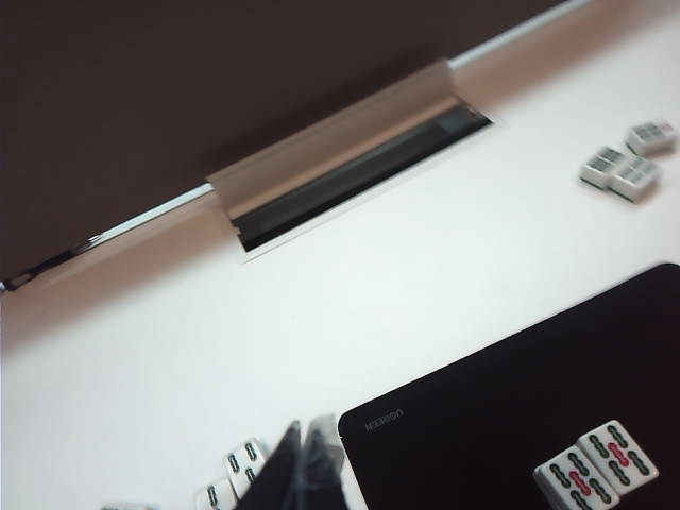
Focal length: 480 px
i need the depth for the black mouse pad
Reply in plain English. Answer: Looks like 40.9 cm.
